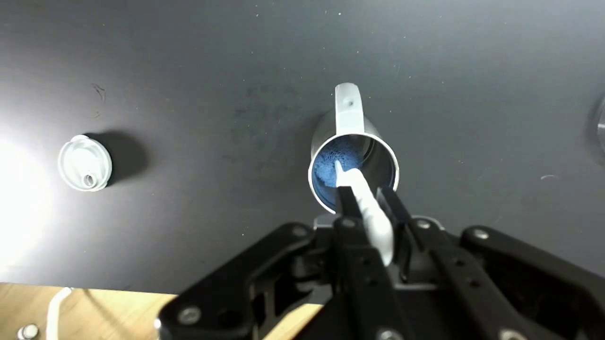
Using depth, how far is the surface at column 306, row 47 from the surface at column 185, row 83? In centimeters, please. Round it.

19

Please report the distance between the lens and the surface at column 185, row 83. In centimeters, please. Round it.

54

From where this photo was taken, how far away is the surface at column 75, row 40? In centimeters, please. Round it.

53

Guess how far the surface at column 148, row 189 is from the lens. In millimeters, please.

587

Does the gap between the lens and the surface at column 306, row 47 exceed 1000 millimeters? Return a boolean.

false

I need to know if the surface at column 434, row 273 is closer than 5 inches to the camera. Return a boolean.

true

